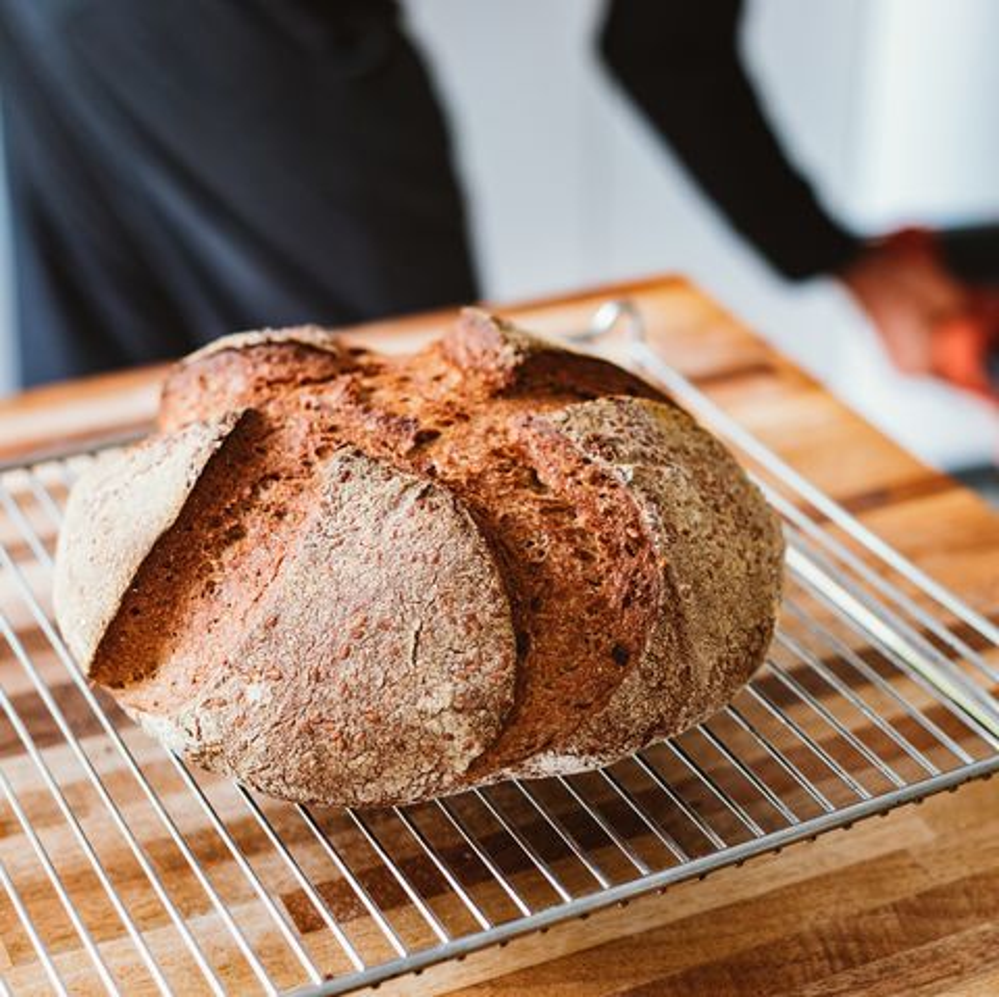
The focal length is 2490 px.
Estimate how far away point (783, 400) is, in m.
1.017
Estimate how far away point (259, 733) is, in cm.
73.5
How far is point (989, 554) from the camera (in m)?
0.910
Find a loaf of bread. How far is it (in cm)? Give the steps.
Location: (417, 567)
Edge pixels: (61, 567), (779, 560)
Size in the image = √((779 − 61)² + (567 − 560)²) = 718 px
True size ≈ 22.0 cm
Depth = focal length × true size / size in the image = 2490 × 22.0 / 718 = 76.3 cm
